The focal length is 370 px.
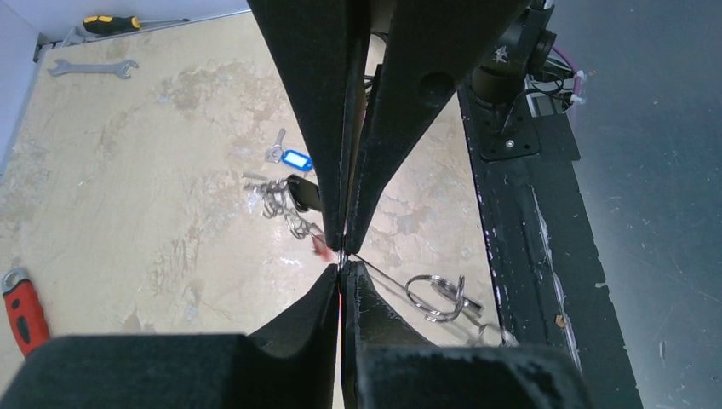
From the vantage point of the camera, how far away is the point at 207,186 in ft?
1.64

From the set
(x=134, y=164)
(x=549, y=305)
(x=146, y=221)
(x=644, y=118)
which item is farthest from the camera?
(x=134, y=164)

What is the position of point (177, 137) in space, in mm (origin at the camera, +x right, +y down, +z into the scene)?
(-281, -104, 540)

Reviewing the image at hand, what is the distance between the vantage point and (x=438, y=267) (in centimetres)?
41.6

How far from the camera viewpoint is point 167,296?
45.2 cm

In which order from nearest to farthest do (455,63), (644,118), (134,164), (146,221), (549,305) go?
(455,63)
(549,305)
(644,118)
(146,221)
(134,164)

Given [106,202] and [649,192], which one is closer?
[649,192]

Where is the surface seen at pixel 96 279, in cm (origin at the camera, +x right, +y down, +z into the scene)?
(-35.5, 9.4, 47.6)

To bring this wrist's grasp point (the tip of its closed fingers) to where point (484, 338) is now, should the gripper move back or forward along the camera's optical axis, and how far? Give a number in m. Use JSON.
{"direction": "forward", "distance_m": 0.234}

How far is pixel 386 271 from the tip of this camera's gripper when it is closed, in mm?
280

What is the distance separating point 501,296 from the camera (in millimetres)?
392

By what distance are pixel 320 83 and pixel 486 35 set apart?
0.04m

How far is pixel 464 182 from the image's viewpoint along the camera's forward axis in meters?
0.45

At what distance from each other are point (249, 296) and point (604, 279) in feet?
1.29

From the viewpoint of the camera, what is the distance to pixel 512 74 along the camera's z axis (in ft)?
1.24

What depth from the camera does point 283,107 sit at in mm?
528

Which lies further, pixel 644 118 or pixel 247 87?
pixel 247 87

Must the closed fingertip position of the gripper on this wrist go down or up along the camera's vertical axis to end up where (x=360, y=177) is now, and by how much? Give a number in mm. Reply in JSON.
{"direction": "up", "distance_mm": 33}

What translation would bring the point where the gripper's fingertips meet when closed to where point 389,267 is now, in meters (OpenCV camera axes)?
(0.034, 0.045, 0.275)

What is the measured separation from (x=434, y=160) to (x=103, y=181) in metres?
0.48

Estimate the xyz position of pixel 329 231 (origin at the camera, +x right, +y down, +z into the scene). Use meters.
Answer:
(-0.013, 0.008, 0.123)

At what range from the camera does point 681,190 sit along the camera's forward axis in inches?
15.60

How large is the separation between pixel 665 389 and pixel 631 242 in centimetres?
14.1

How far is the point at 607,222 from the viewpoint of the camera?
0.40m

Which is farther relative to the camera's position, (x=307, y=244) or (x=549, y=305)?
(x=307, y=244)

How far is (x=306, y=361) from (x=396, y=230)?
37.9 centimetres

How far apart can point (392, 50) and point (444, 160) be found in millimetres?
404
